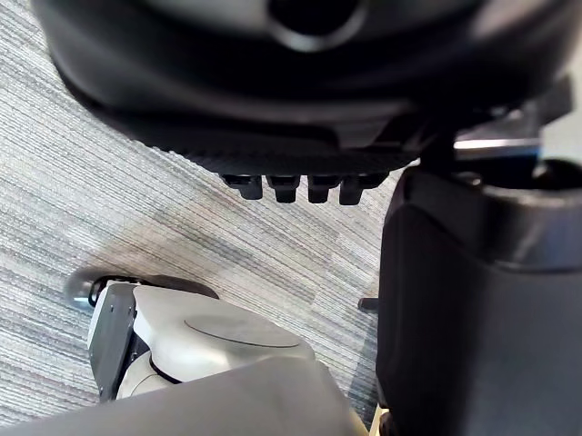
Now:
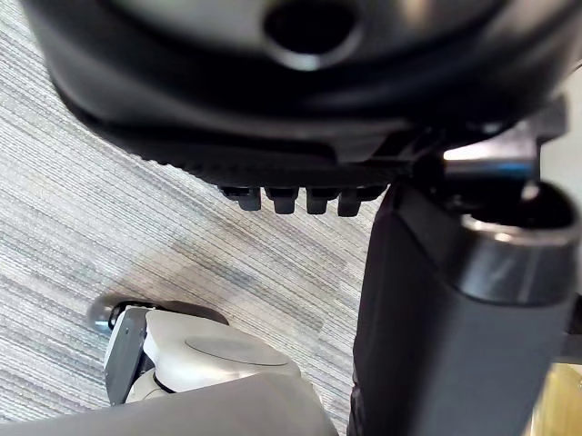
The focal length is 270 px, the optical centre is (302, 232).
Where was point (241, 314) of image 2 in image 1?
[231, 288]
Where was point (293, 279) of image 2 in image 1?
[284, 251]
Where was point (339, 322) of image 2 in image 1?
[331, 293]
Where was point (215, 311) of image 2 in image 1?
[204, 285]
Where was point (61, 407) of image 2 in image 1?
[44, 387]
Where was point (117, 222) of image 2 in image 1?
[90, 190]
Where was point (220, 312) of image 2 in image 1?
[209, 286]
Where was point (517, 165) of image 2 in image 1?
moved
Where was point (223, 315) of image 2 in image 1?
[212, 289]
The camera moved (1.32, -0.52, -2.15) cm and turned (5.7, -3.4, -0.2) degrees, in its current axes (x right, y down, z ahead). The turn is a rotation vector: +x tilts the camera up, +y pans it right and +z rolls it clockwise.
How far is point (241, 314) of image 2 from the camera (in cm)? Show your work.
Match in image 1: (231, 288)
Lens distortion: small
Without the rotation = (231, 288) rotated by (-5.7, 3.4, 0.2) degrees = (246, 315)
Parallax in x = 246 − 241 = 5 px, too small to triangulate
Depth by eye ≈ 43.9 cm
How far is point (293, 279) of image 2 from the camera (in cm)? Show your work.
Match in image 1: (284, 251)
Lens distortion: small
Without the rotation = (284, 251) rotated by (-5.7, 3.4, 0.2) degrees = (300, 278)
Parallax in x = 300 − 293 = 7 px, too small to triangulate
Depth by eye ≈ 48.2 cm
